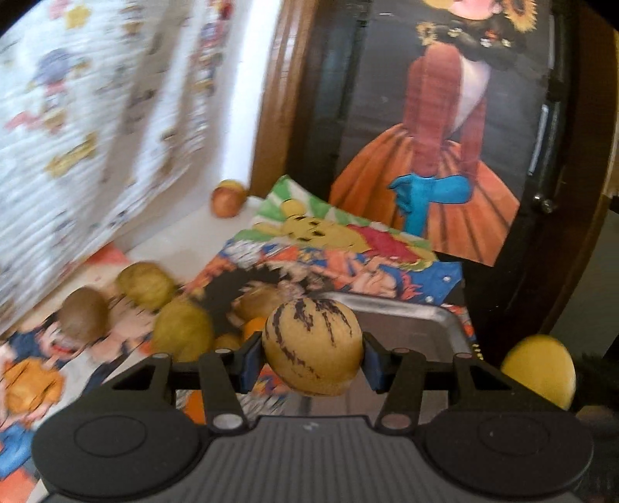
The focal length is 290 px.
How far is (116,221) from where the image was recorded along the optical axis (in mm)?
302

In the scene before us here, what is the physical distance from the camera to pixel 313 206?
627 millimetres

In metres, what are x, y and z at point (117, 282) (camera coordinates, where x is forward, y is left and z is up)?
(0.262, 0.212, -0.015)

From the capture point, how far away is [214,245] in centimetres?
44.0

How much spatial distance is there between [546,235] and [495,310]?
0.346 metres

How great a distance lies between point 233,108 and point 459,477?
67.3 centimetres

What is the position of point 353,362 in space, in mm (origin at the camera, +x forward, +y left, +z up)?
(122, -18, -42)

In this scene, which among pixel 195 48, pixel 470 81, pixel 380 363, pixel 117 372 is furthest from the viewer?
pixel 470 81

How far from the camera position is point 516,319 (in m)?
0.808

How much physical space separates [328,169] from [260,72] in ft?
1.175

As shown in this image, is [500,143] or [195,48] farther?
[500,143]

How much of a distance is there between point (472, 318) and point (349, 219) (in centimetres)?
67.5

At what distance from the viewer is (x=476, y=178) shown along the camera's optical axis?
0.724 metres

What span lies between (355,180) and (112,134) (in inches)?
26.30

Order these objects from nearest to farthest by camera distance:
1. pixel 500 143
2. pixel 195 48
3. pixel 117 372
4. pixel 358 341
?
pixel 358 341 < pixel 117 372 < pixel 195 48 < pixel 500 143

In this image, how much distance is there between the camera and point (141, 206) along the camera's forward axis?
339 millimetres

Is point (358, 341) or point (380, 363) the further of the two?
point (358, 341)

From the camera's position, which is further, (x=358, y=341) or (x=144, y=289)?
(x=144, y=289)

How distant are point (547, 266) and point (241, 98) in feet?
3.228

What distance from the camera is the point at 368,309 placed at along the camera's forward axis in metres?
0.352

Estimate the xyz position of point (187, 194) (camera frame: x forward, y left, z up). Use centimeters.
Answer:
(49.9, 23.6, 14.1)

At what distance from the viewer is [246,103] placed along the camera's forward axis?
1.769 feet

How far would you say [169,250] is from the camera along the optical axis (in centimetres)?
39.4
